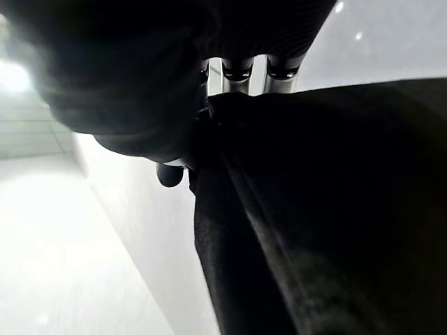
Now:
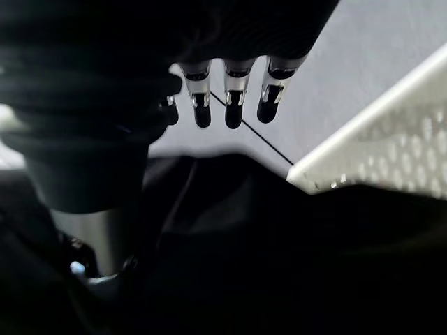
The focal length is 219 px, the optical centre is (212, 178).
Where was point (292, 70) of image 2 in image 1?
on the gripper
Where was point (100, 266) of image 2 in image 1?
on the gripper
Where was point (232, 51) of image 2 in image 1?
on the gripper
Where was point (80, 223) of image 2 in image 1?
moved
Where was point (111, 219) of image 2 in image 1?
on the gripper
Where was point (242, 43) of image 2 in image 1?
on the gripper
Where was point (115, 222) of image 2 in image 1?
on the gripper
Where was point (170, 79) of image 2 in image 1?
on the gripper
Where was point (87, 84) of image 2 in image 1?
on the gripper
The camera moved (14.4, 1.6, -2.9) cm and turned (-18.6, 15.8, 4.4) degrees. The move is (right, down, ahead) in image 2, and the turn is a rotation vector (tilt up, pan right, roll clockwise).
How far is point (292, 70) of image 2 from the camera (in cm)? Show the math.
Same point in image 1: it moves with the camera, so can't triangulate
Depth by eye ≈ 9.6 cm
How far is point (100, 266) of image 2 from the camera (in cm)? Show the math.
Same point in image 1: it moves with the camera, so can't triangulate
Depth by eye ≈ 7.5 cm
